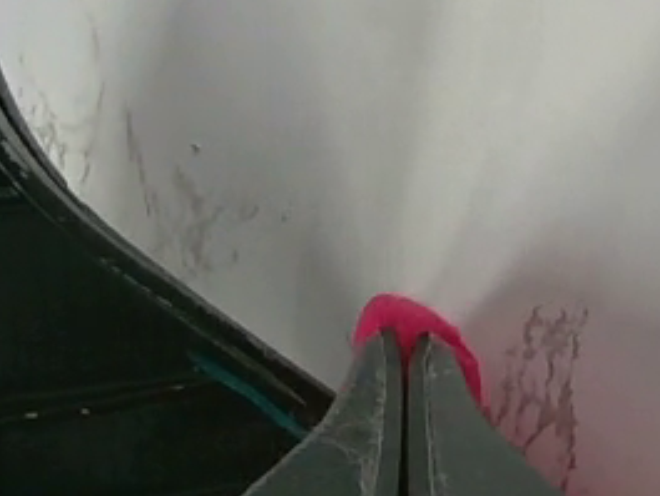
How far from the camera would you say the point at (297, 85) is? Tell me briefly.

From the viewpoint of this photo, the point at (297, 85) is 8.7 inches away.

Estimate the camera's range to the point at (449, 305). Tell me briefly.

In this image, the depth of the point at (449, 305) is roughly 7.5 inches.

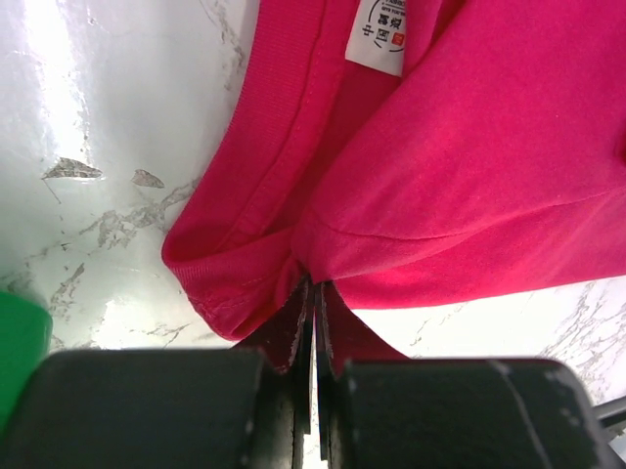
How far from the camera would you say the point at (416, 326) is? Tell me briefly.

From the viewpoint of this photo, the point at (416, 326) is 8.6 inches away.

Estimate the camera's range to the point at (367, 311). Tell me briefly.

In this image, the depth of the point at (367, 311) is roughly 7.6 inches.

